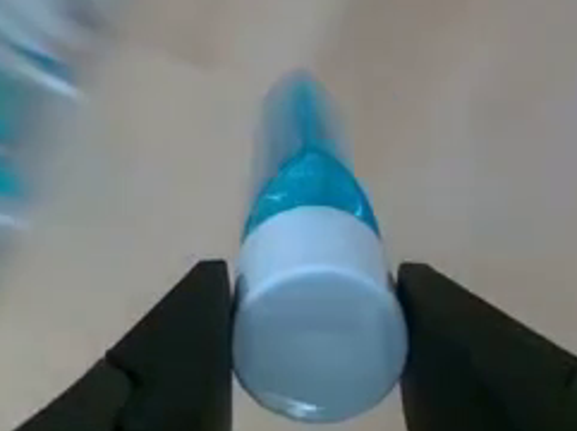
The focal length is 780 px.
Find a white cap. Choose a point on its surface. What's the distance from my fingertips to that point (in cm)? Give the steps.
Where the fingertips would meet: at (317, 291), depth ≈ 11.0 cm
White cap: at (310, 281), depth ≈ 9.0 cm
Forward = object depth − fingertip depth = 9.0 − 11.0 = -2.0 cm
Right of the fingertips ≈ -0.3 cm
Down from the fingertips ≈ -0.5 cm
Distance = √(forward² + right² + down²) = √((-2.0)² + (-0.3)² + (-0.5)²) = 2.1 cm
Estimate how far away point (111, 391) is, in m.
0.069
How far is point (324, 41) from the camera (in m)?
0.338
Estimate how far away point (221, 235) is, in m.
0.335
